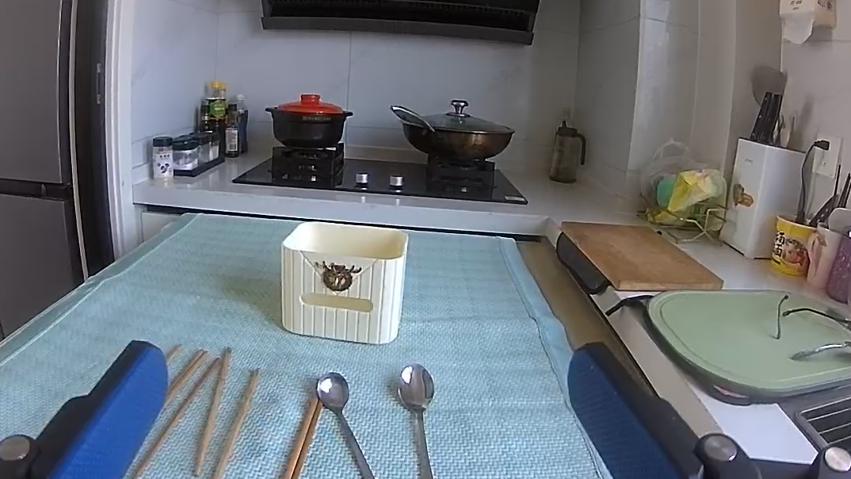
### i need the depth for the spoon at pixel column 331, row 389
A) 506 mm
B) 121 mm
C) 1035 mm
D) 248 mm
A

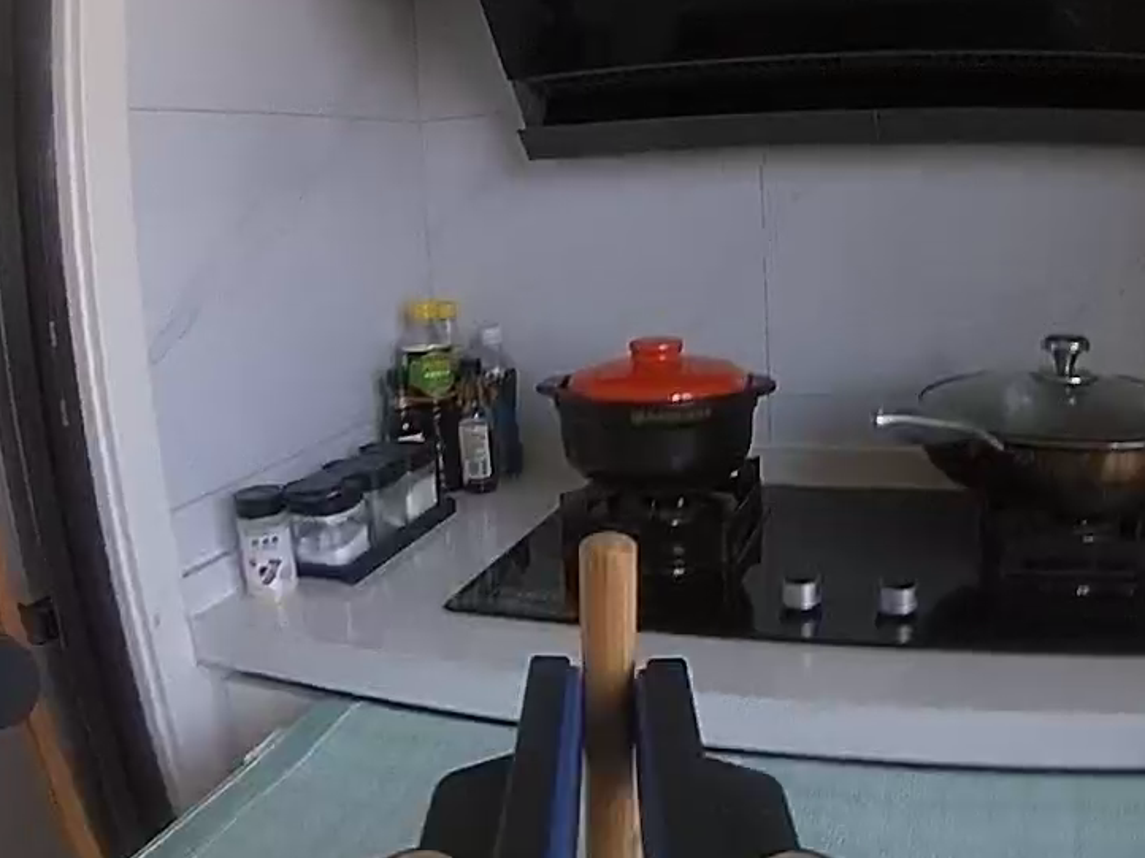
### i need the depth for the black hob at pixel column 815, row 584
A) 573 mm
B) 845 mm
B

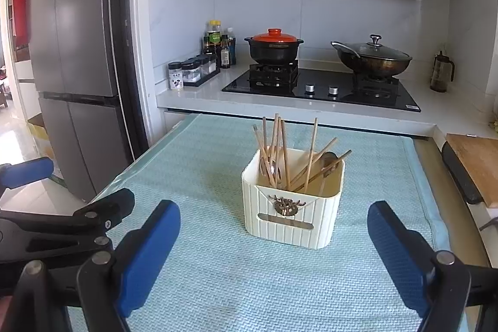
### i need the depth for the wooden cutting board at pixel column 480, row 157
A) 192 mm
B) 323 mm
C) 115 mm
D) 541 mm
D

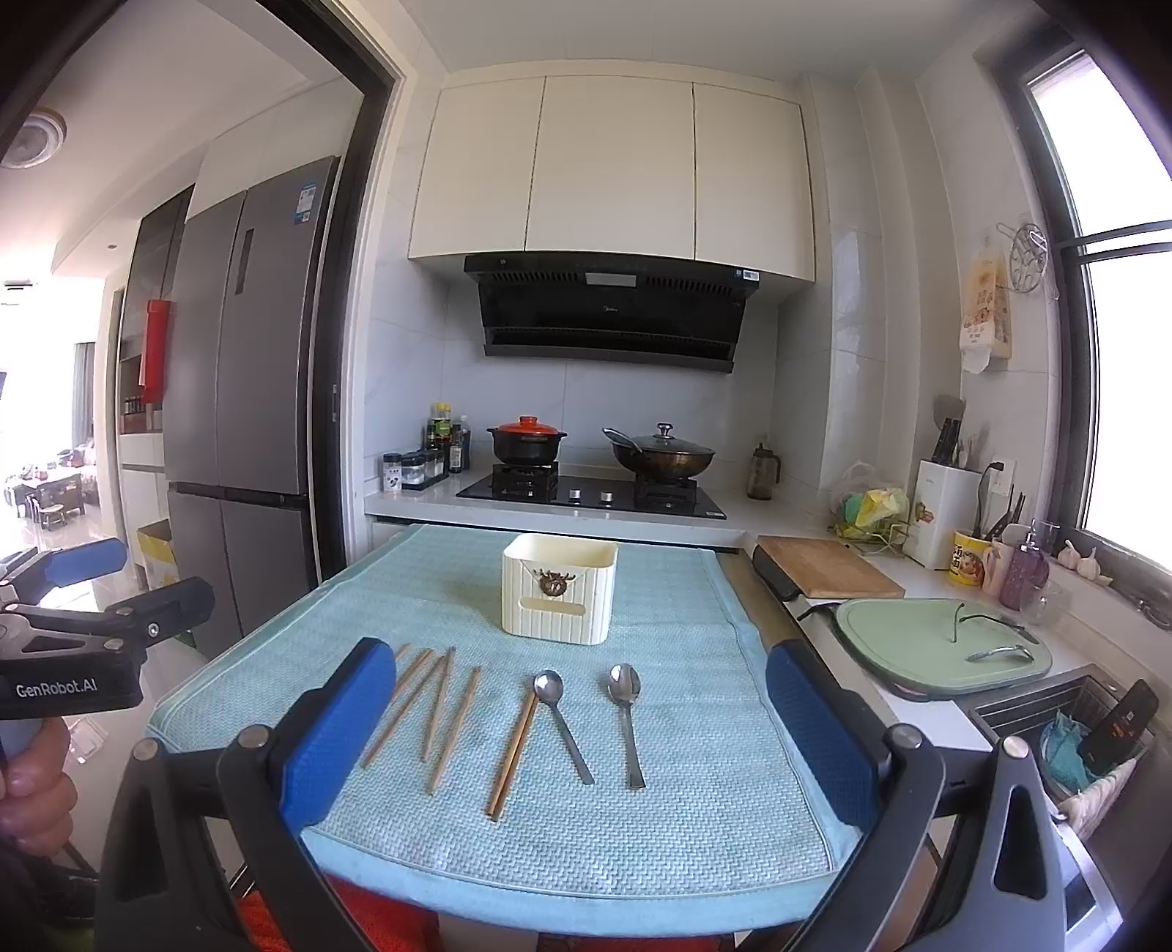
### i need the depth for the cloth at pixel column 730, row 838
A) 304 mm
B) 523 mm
A

